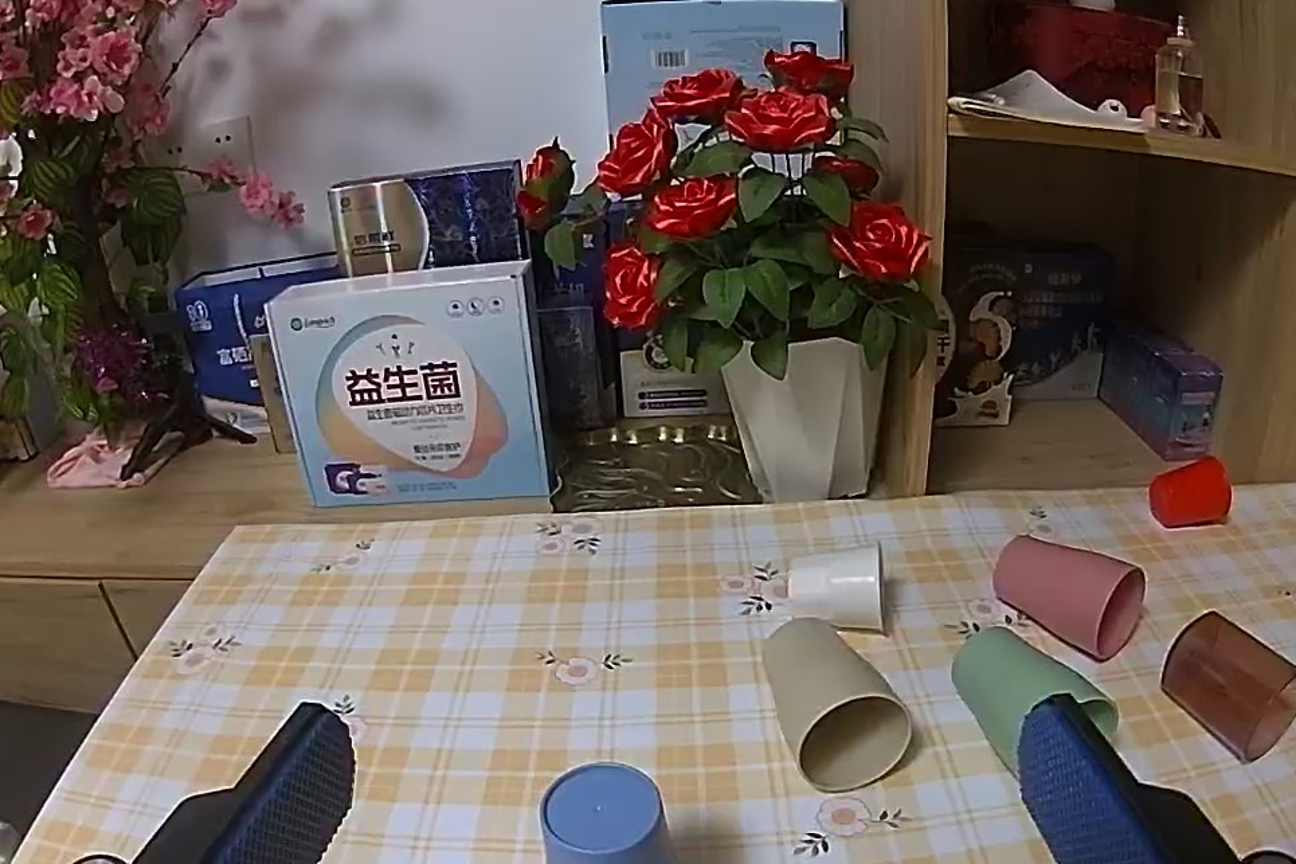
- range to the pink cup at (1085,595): 52.4cm
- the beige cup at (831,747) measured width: 6.3cm
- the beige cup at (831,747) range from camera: 48.4cm
